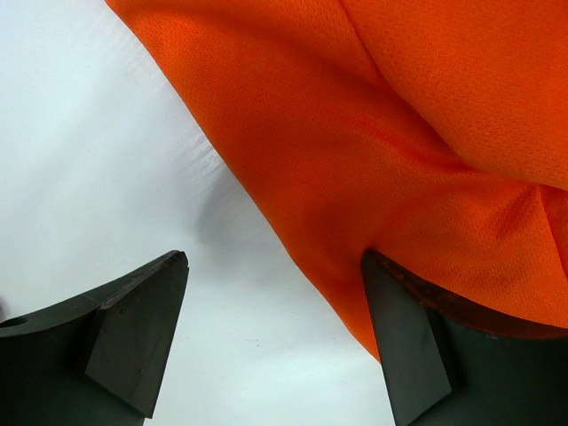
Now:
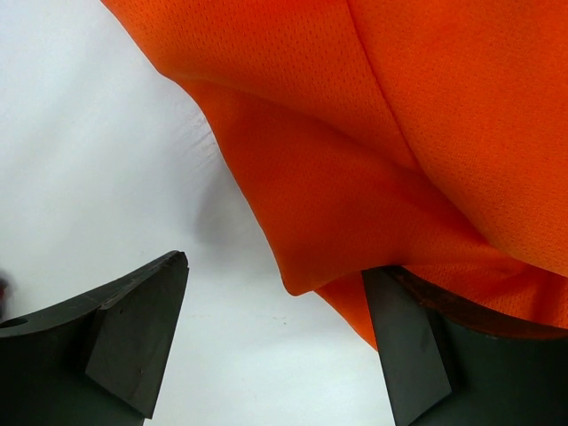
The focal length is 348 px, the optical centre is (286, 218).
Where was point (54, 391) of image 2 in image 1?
on the gripper
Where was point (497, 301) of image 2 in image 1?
hidden
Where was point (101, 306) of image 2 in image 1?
on the gripper
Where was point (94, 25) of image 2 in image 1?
[77, 81]
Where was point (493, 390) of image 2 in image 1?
on the gripper
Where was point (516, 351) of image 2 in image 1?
on the gripper
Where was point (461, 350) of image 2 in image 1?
on the gripper
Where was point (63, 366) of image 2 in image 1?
on the gripper
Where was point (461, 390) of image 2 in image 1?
on the gripper
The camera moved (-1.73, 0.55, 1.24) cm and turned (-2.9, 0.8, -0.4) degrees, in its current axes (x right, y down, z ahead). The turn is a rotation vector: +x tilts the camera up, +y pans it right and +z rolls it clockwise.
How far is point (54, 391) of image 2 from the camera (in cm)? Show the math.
In image 1: it moves with the camera, so can't triangulate
Estimated depth ≈ 6.7 cm
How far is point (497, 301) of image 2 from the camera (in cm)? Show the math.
In image 1: hidden, so can't triangulate
Estimated depth ≈ 12.9 cm
